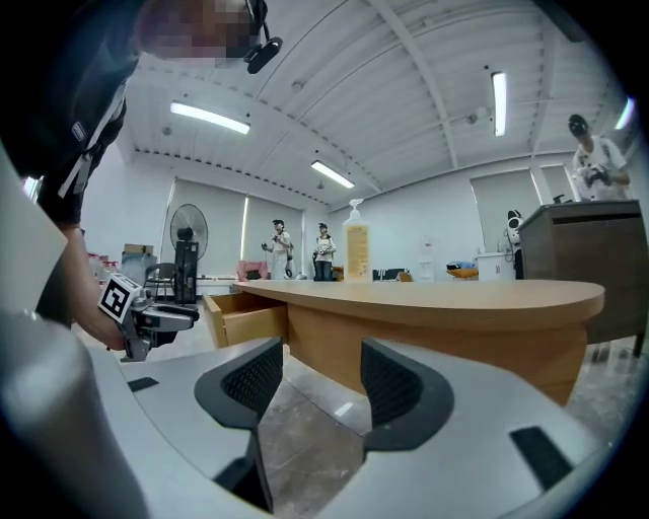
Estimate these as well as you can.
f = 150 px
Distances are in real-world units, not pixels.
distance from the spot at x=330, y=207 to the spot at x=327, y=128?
About 2.97 m
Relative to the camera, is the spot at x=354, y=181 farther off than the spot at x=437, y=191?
Yes
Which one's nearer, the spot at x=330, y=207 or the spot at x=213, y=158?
The spot at x=213, y=158
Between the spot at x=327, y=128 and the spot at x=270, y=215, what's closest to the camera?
The spot at x=327, y=128
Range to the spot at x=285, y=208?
About 4.14 m
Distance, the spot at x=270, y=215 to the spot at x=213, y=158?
About 1.90 m
